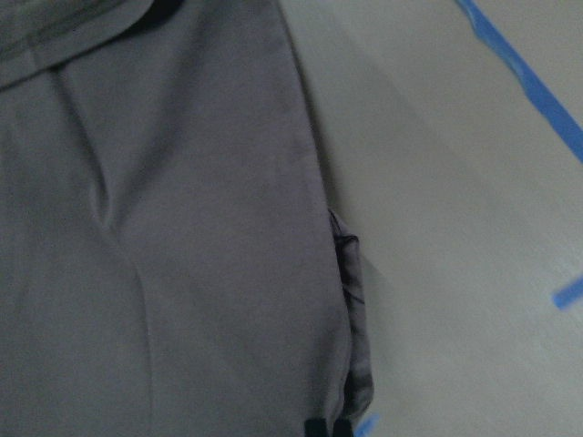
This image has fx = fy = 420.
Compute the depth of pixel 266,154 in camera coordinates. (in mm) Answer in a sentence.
Its depth is about 234 millimeters.
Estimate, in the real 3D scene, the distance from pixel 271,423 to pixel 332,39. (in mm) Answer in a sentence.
They're about 201 millimeters apart.
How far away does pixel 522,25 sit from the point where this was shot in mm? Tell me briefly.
Approximately 209 millimeters.
